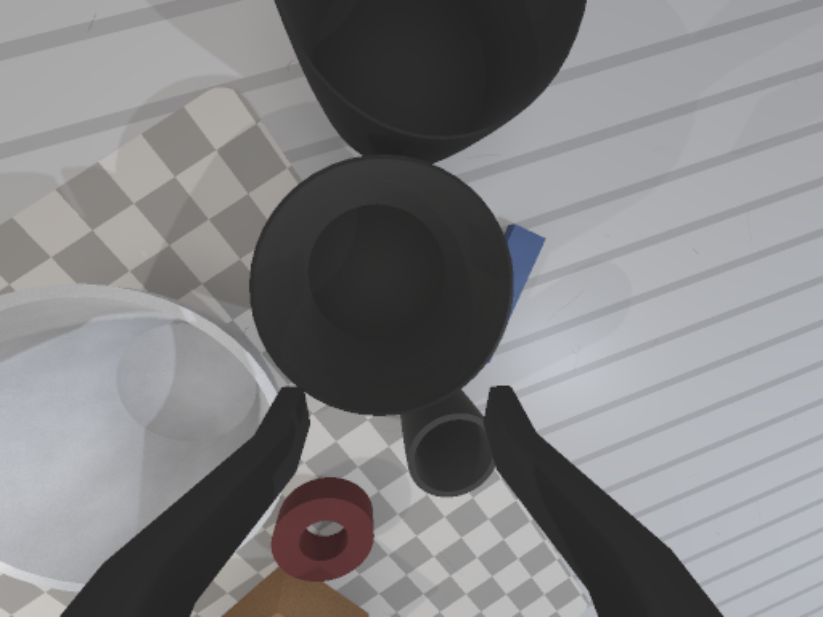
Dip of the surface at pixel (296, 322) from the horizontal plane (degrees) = 82
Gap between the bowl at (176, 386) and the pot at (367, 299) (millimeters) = 10
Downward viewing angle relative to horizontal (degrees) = 75
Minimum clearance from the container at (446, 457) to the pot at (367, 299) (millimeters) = 17
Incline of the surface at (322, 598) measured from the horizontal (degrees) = 90
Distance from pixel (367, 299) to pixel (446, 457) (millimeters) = 106
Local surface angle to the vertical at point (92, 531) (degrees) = 21
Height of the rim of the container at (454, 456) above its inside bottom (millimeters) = 60
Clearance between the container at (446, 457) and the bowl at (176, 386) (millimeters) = 56
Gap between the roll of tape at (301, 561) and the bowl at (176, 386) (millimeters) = 44
